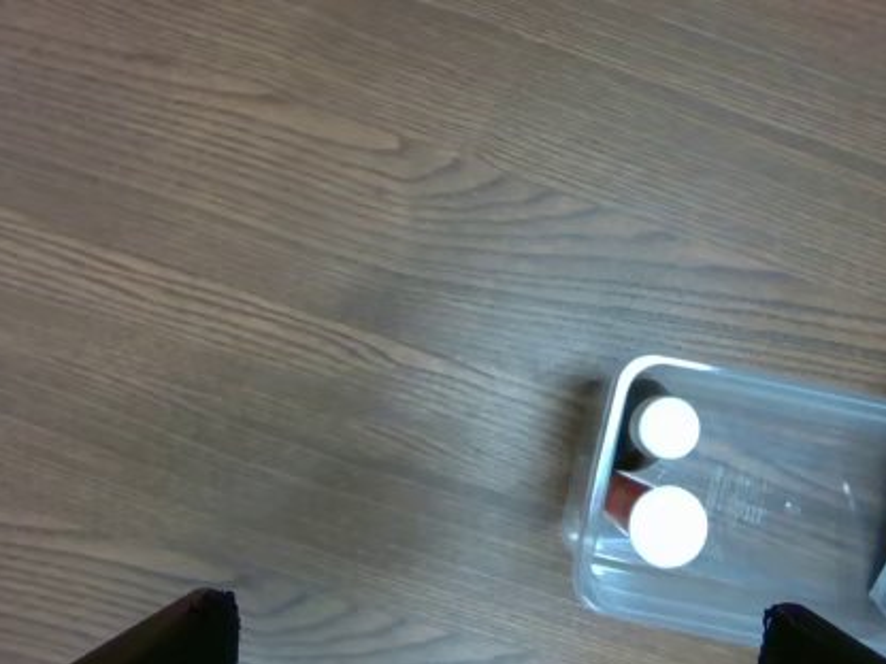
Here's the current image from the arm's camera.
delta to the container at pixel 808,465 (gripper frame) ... Right by 203 mm, then down by 174 mm, then forward by 314 mm.
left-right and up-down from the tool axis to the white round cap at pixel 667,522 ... Right by 73 mm, then down by 111 mm.
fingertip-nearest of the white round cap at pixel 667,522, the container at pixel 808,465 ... The white round cap.
